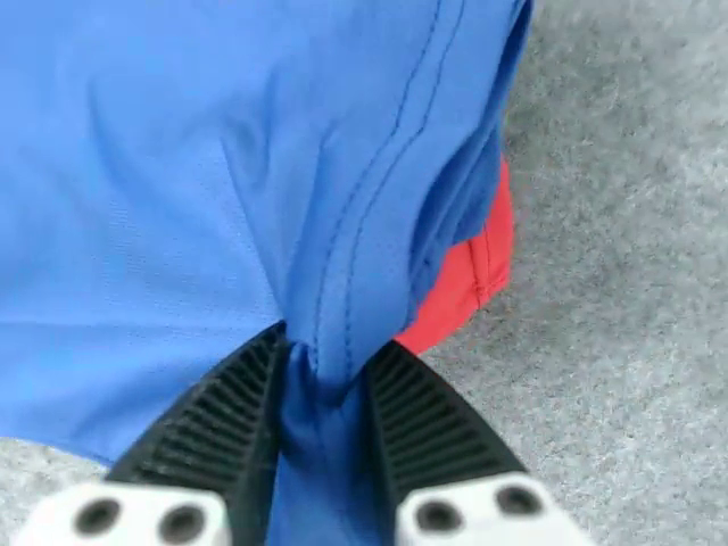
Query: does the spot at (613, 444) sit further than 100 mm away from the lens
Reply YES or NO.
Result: YES
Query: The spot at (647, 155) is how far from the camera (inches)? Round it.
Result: Approx. 8 in
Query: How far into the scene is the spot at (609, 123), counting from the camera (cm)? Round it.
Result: Approx. 21 cm
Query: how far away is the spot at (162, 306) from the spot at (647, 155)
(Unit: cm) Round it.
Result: Approx. 20 cm
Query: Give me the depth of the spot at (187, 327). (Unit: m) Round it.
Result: Approx. 0.18 m
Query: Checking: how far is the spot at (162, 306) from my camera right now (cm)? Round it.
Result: Approx. 19 cm
